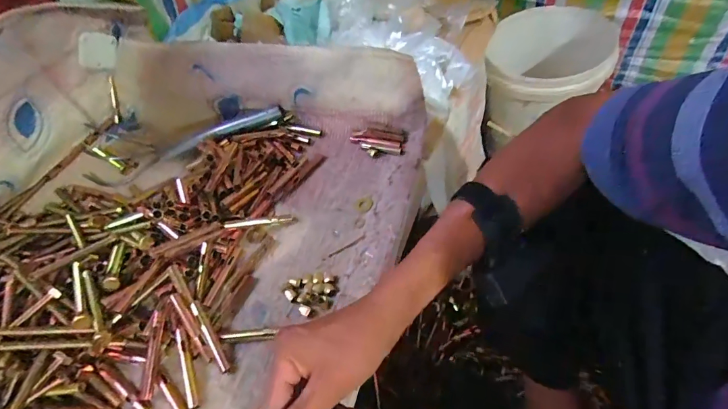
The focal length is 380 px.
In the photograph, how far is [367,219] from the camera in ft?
1.641

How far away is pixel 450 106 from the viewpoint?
70.1cm

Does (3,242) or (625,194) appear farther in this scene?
(3,242)

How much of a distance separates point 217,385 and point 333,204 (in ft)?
0.849

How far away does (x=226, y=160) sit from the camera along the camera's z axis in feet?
1.863

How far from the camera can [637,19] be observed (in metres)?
1.055

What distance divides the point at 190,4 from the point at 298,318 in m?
0.799

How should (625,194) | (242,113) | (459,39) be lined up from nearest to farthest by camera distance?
(625,194), (242,113), (459,39)

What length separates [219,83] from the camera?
61.5 cm

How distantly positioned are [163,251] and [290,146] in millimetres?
251

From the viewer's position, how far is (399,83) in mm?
559

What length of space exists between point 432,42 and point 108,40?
1.925ft

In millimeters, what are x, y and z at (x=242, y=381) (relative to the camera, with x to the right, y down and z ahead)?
(-121, 177, 379)

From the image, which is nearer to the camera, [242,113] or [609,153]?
[609,153]

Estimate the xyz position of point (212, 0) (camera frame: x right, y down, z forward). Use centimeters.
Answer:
(-36.0, -48.5, 90.1)

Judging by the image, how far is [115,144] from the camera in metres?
0.670

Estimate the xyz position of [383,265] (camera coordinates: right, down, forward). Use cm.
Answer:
(2.3, 7.2, 44.8)

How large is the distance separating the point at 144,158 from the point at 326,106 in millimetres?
318

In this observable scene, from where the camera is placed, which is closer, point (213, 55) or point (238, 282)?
point (238, 282)

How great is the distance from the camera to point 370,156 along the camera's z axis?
0.573 m

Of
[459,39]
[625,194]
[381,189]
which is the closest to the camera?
[625,194]

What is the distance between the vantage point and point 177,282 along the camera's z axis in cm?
43.5

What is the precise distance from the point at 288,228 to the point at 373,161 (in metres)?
0.160
